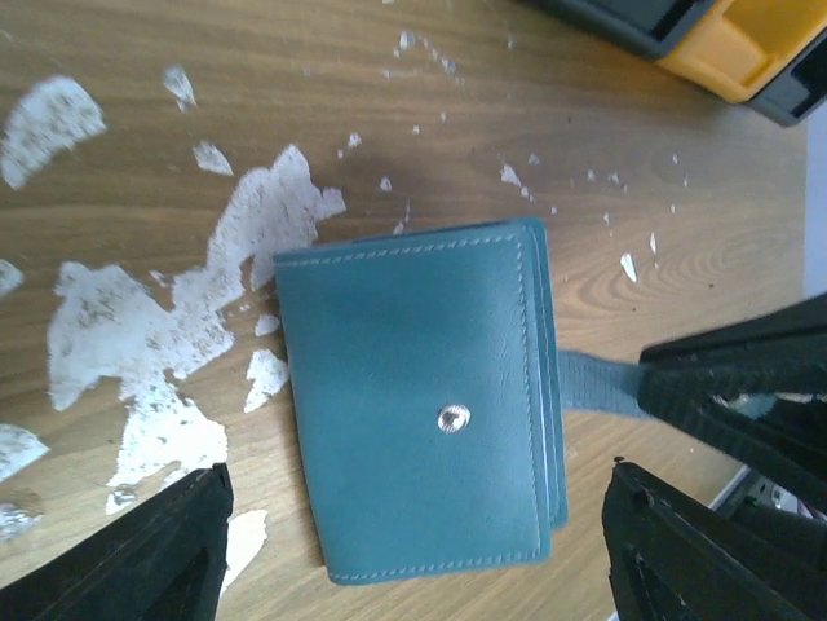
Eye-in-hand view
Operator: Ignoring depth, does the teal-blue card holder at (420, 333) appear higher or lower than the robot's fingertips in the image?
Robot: Higher.
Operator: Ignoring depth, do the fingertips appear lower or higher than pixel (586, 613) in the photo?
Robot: Higher.
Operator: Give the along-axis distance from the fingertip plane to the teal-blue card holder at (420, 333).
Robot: 54 mm.
